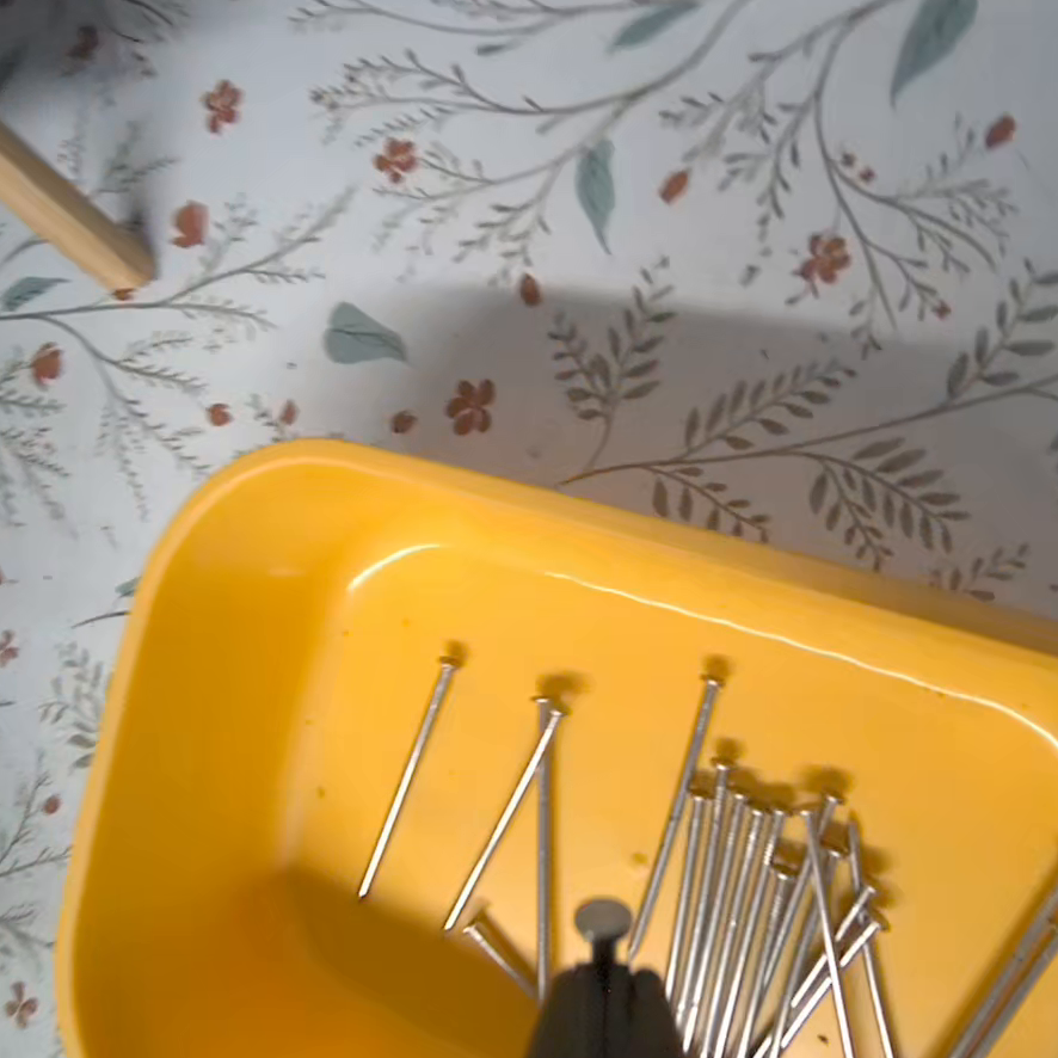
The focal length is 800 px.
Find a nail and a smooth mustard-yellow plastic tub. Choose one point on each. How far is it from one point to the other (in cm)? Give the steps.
Nail: at (414, 751), depth ≈ 23.9 cm
Smooth mustard-yellow plastic tub: at (295, 1039), depth ≈ 22.5 cm
Difference in the image plane ≈ 7.8 cm
Depth difference = 23.9 - 22.5 = 1.4 cm
Total distance = sqrt(difference in the image plane^2 + depth difference^2) = sqrt(7.8^2 + 1.4^2) = 7.9 cm
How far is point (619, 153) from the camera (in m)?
0.24
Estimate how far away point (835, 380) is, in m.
0.22
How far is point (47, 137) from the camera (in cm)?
31.0
